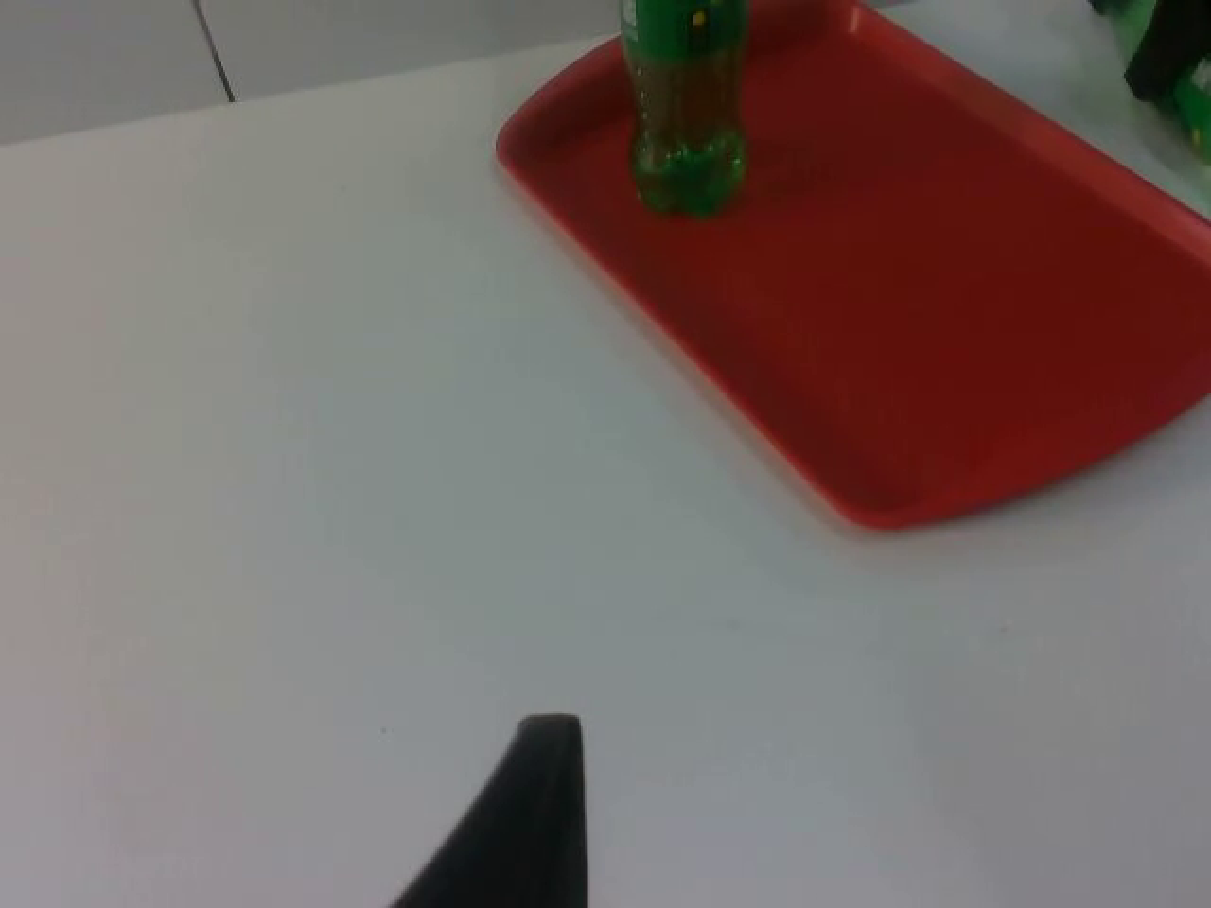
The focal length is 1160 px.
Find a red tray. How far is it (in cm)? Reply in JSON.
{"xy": [948, 303], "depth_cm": 56.3}
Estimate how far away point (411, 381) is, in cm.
55.5
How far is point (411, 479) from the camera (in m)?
0.516
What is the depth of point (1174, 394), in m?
0.508
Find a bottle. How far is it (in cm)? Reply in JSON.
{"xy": [684, 46], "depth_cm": 53.3}
